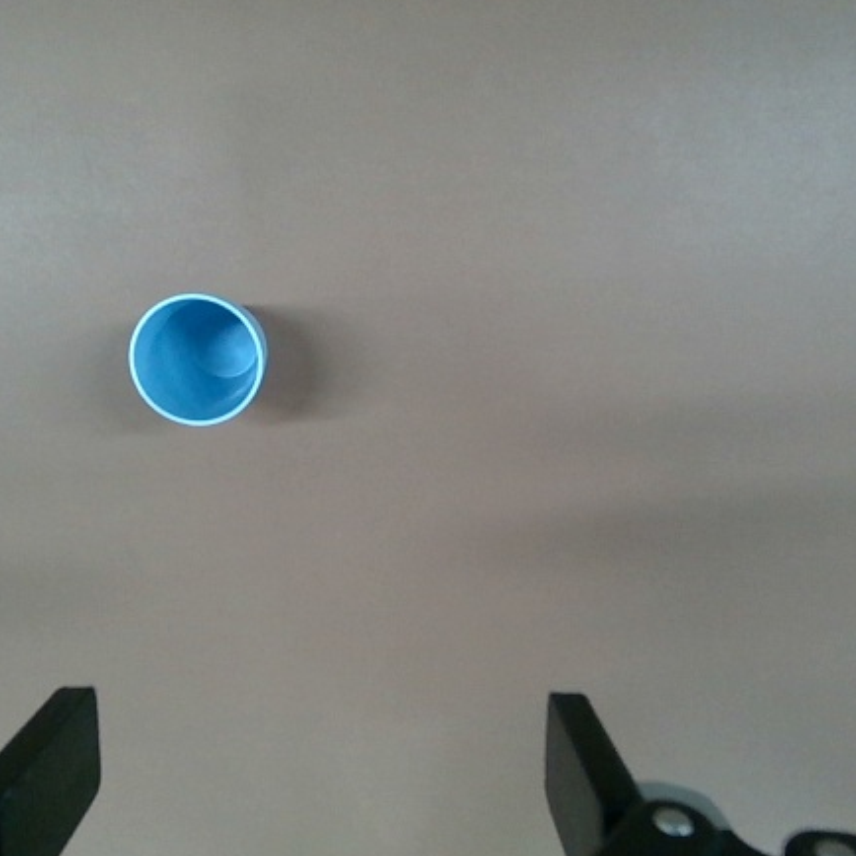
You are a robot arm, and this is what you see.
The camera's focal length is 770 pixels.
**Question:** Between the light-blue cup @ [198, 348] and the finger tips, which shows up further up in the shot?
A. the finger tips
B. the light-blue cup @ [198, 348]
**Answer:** B.

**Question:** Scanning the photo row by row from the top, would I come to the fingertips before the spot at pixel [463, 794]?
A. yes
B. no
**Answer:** A.

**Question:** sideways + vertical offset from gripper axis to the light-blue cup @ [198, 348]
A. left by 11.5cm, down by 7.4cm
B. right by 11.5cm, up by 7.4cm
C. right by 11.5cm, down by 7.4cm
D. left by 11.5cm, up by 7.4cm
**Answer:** D.

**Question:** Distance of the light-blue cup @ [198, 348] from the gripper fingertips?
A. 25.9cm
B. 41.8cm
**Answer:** B.

